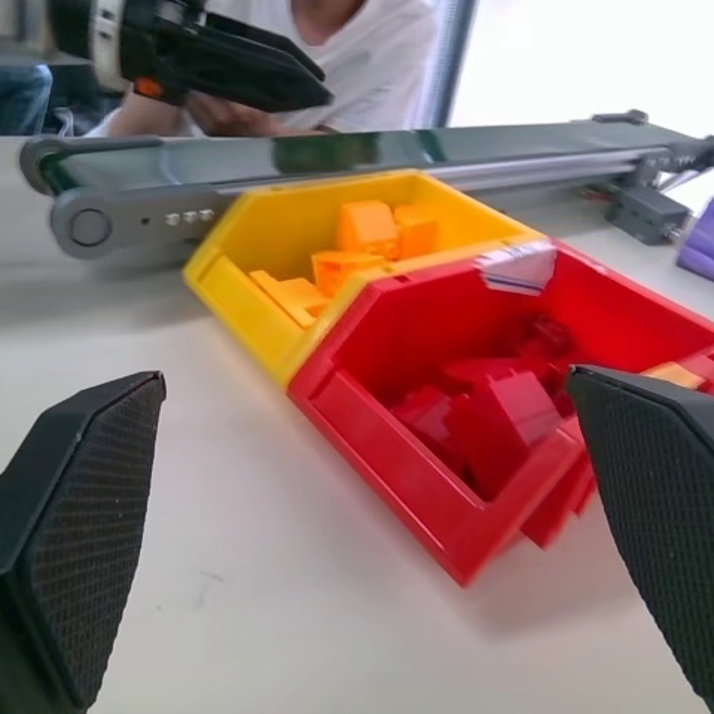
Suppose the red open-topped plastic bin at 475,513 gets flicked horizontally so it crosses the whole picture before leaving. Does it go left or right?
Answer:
Left.
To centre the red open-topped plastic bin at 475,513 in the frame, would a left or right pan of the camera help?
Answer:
Right.
